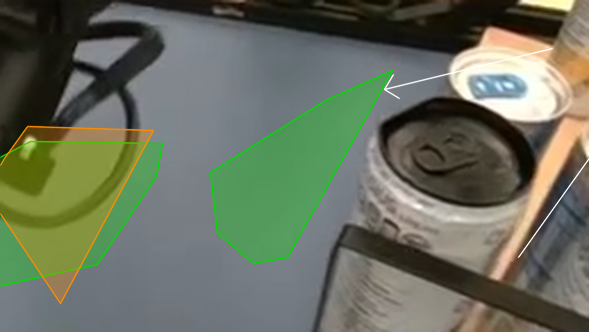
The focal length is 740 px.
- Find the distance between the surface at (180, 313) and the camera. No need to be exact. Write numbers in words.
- four hundred thirty-nine millimetres
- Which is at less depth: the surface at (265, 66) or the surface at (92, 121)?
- the surface at (92, 121)
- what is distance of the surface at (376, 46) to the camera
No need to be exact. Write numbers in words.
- six hundred ninety-nine millimetres
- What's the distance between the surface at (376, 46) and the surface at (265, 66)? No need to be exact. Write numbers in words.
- one hundred thirteen millimetres
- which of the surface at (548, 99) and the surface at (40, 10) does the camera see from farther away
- the surface at (548, 99)
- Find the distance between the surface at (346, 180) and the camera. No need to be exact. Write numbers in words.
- five hundred fifty-three millimetres
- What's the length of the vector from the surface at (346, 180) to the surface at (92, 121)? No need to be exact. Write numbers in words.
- one hundred ninety-nine millimetres
